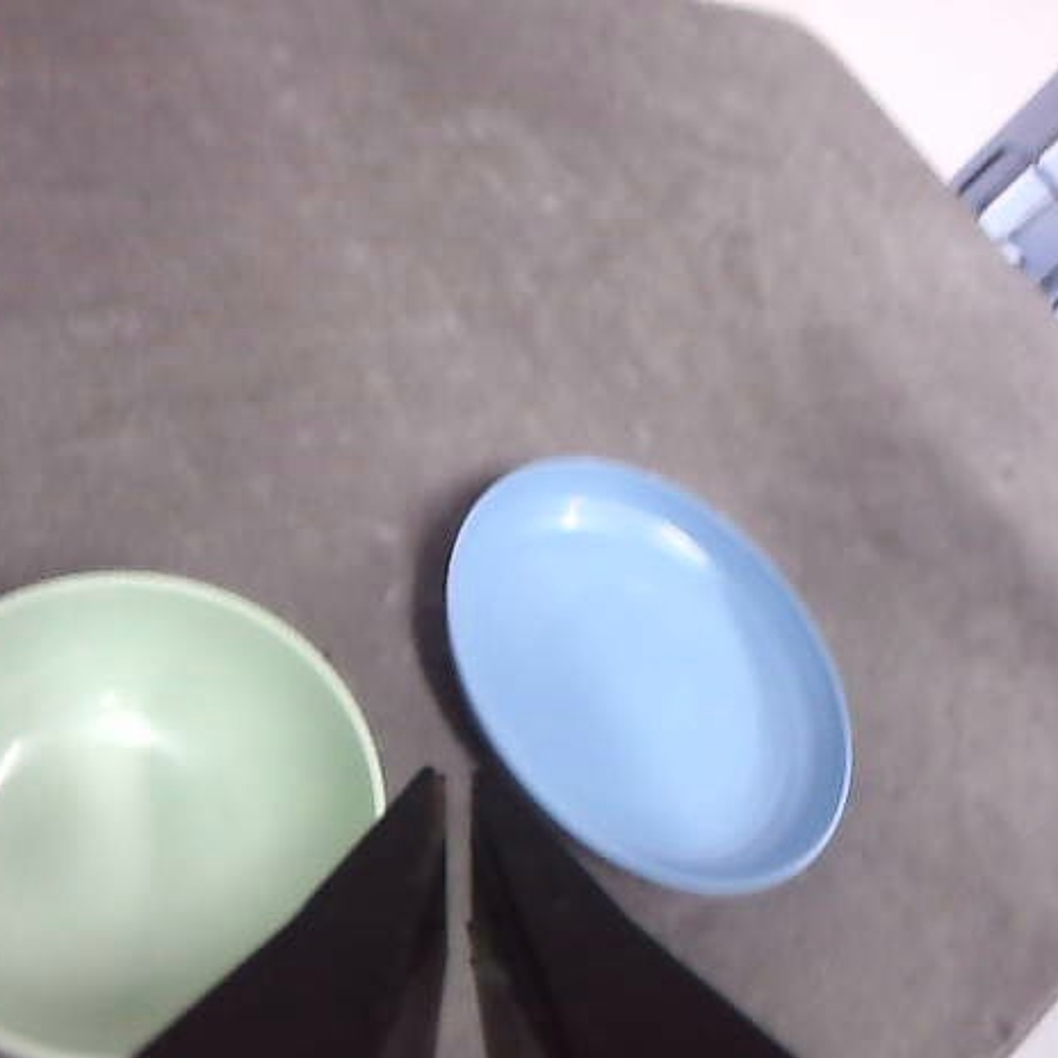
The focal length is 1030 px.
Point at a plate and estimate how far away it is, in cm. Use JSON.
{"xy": [653, 682], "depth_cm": 45.9}
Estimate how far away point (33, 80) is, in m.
0.494
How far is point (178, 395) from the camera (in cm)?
42.9
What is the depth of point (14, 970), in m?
0.282
